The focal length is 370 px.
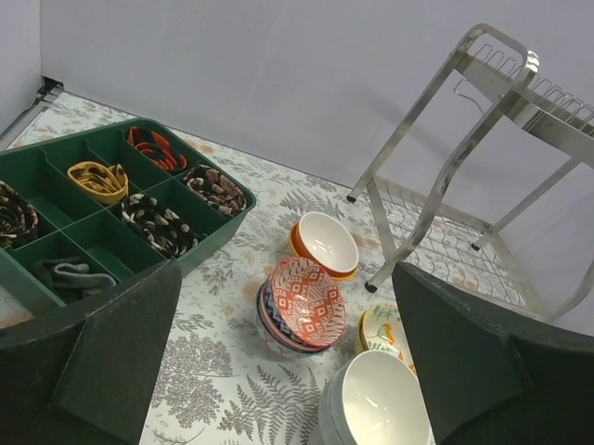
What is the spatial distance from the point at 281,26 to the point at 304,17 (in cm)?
4.4

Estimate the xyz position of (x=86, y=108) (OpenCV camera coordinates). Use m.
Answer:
(-0.373, -0.215, 0.663)

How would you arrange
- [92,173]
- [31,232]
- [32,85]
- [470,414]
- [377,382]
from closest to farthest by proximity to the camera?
[470,414] < [31,232] < [377,382] < [92,173] < [32,85]

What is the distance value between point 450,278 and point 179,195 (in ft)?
1.953

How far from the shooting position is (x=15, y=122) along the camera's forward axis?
0.602 metres

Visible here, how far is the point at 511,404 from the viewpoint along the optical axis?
0.072 meters

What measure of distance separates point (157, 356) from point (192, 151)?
1.580 ft

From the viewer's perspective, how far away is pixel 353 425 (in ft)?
1.296

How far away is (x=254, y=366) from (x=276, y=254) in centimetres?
20.4

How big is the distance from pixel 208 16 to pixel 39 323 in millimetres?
682

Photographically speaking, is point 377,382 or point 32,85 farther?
point 32,85

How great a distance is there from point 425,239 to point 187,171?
58.4cm

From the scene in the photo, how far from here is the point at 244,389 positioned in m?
0.424

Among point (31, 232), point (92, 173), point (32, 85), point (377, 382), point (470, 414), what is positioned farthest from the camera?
point (32, 85)

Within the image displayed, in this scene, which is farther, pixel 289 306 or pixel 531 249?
pixel 531 249

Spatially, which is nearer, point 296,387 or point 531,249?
point 296,387

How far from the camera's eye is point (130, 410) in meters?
0.105

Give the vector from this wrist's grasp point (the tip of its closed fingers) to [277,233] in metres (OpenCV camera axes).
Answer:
(-0.021, -0.005, 0.498)

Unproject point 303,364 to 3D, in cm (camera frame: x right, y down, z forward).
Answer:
(1.9, 18.4, 48.2)

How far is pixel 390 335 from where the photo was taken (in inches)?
21.60

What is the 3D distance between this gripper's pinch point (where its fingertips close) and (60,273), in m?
0.294

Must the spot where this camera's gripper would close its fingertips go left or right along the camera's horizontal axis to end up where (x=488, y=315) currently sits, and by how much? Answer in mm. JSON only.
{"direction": "right", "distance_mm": 50}

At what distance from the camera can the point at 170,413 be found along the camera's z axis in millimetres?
373

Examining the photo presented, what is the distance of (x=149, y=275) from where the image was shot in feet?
0.399

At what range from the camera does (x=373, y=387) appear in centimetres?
42.8

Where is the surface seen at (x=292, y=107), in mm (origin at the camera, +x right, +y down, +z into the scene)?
(7, -250, 764)

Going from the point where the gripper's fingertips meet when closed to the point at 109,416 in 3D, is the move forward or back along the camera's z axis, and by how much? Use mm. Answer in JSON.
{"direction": "back", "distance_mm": 57}
